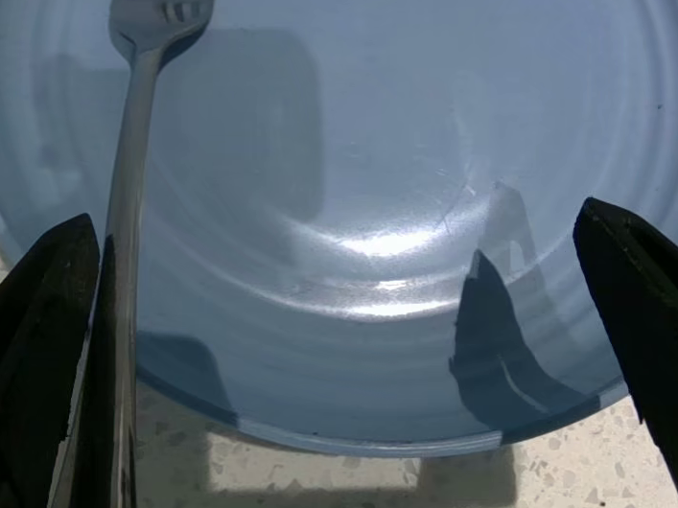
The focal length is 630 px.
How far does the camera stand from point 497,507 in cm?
13.9

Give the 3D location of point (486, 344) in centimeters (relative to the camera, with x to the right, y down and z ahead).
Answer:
(3.2, 2.0, 14.0)

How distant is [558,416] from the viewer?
0.126 m

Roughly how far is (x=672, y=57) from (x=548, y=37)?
29mm

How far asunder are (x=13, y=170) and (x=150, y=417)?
61 millimetres

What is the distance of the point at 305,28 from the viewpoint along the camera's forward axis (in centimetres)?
15.2

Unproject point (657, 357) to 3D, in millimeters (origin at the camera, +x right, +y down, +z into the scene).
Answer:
(53, 18, 109)

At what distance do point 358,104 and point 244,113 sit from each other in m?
0.028

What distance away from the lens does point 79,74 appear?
0.138 meters

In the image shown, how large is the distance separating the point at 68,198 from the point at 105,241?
13 millimetres

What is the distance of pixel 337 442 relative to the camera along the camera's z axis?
11.7cm

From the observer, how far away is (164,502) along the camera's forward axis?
5.08 inches

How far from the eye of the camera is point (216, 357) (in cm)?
12.7

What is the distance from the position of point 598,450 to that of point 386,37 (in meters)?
0.110

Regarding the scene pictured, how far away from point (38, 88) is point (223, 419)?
8.4 cm

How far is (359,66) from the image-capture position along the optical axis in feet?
0.503

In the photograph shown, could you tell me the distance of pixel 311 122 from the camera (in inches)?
5.84

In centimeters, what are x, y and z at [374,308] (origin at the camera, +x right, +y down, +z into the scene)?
(0.7, 1.2, 14.1)
